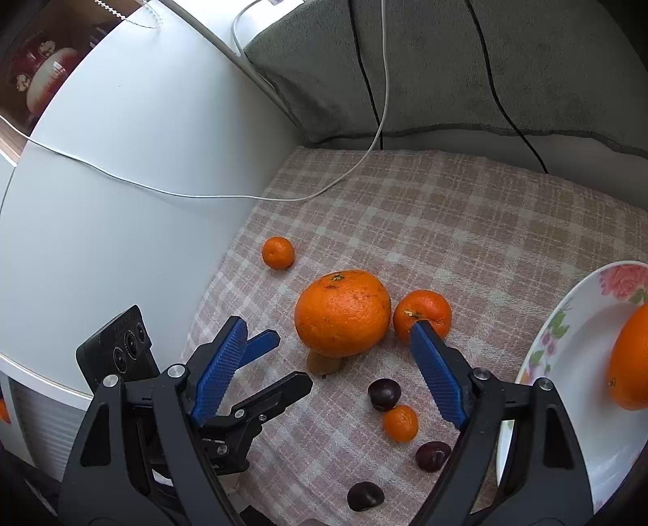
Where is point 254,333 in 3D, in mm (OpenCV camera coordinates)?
(-81, 89, 267)

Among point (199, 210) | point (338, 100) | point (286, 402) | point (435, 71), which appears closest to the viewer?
point (286, 402)

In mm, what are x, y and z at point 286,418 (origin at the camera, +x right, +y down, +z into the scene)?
(-36, 152, 196)

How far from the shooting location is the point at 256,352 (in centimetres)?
20.6

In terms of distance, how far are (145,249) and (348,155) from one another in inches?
12.36

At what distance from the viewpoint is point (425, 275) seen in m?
0.190

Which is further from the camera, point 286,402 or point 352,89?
point 352,89

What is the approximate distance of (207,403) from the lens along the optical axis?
6.5cm

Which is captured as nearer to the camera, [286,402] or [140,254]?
[286,402]

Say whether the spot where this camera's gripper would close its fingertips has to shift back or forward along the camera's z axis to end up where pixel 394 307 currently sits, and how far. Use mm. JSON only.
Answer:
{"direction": "forward", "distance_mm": 63}

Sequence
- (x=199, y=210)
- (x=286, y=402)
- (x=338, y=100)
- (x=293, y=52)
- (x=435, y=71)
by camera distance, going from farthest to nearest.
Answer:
(x=199, y=210)
(x=338, y=100)
(x=293, y=52)
(x=435, y=71)
(x=286, y=402)

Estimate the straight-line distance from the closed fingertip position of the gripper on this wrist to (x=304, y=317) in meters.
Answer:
0.042

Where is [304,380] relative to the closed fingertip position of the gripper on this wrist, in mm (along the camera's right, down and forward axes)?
(-14, 40, 11)

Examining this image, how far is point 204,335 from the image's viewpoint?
0.319 metres

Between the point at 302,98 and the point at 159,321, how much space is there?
405 mm

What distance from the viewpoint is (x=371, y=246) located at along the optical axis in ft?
0.758

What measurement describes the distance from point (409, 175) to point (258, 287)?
217 mm

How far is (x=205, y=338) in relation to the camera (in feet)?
1.031

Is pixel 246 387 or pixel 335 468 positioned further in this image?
pixel 246 387

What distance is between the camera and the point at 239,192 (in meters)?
0.369

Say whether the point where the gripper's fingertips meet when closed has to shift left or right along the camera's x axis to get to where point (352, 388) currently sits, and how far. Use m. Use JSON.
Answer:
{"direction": "right", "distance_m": 0.021}

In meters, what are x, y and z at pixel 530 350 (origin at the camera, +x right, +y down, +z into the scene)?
(0.113, 0.052, 0.096)

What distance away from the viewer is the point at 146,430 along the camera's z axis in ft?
0.308

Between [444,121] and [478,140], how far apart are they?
42 mm

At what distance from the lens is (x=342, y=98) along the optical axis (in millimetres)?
275

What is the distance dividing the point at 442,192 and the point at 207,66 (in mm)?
363

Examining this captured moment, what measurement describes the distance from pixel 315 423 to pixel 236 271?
0.235m
